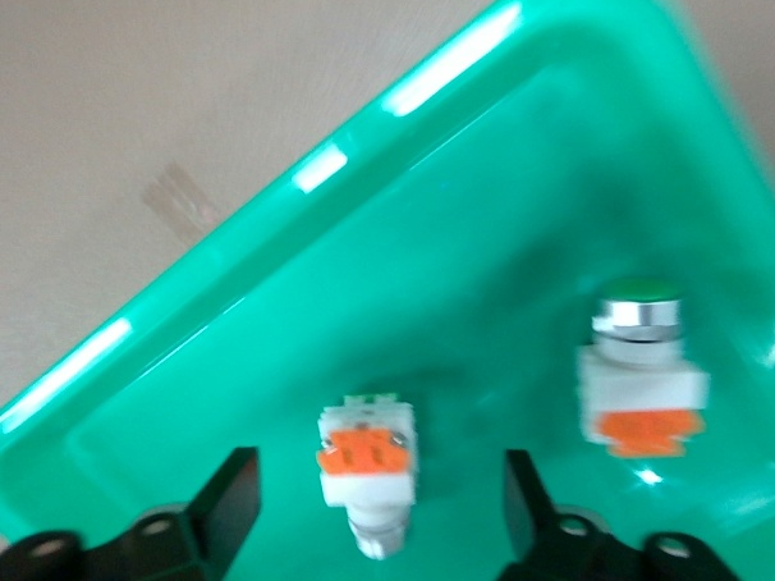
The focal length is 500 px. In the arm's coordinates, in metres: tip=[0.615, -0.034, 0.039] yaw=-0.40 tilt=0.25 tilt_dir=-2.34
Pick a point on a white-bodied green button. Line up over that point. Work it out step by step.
White-bodied green button: pixel (368, 458)
Where the gripper would land: (393, 415)
Gap right in the image ≈ -0.008 m
Gap up in the image ≈ -0.013 m
Image right, in the arm's axes = (cos(yaw), sin(yaw)) = (cos(-0.40), sin(-0.40)) = (0.921, -0.389)
Image up, in the arm's axes = (-sin(yaw), cos(yaw)) = (0.389, 0.921)
Move = gap right * image right + gap up * image up = -0.008 * (0.921, -0.389) + (-0.013) * (0.389, 0.921) = (-0.012, -0.009) m
Goal = tip + move = (0.615, -0.034) + (-0.012, -0.009) = (0.603, -0.043) m
Length of the move = sqrt((-0.012)^2 + (-0.009)^2) = 0.015 m
Lined up before the move (within 0.02 m)? 0.015 < 0.02, so yes
